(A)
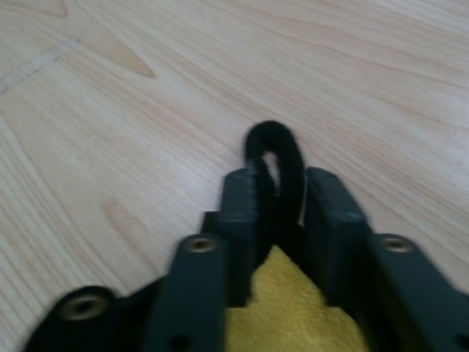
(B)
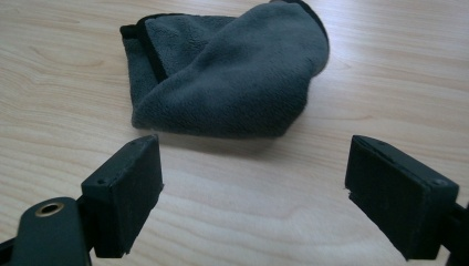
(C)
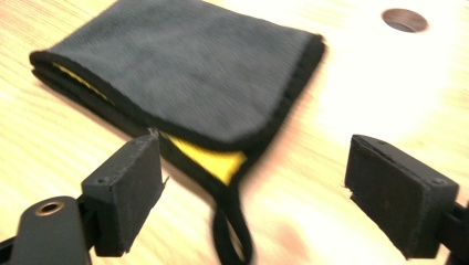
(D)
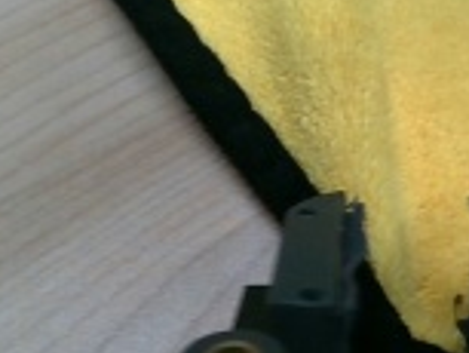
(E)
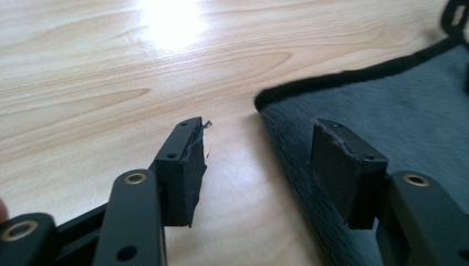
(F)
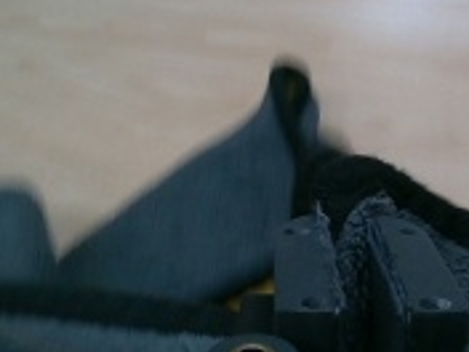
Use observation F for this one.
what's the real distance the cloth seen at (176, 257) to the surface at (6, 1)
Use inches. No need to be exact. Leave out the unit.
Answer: 17
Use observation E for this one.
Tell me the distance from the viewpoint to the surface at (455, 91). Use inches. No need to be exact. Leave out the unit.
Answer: 6
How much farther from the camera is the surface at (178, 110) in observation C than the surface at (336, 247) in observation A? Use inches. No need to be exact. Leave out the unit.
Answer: 4
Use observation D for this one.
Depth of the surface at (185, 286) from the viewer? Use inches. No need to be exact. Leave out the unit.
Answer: 5
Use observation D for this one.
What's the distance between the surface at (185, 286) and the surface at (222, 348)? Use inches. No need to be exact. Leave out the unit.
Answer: 2
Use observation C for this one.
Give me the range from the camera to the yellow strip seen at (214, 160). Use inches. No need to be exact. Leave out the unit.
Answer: 6
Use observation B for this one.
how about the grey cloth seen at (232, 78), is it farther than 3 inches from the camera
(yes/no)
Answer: yes
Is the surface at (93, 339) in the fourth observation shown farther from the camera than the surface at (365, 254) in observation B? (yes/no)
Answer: no
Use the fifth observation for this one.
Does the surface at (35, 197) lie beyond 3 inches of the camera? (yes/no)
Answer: yes
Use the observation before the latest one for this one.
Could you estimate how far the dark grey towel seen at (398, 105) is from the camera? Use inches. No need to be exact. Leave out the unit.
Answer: 6
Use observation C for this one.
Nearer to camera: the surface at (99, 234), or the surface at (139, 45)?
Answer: surface at (99, 234)
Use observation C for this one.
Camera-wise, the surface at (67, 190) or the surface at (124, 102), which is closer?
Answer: surface at (67, 190)
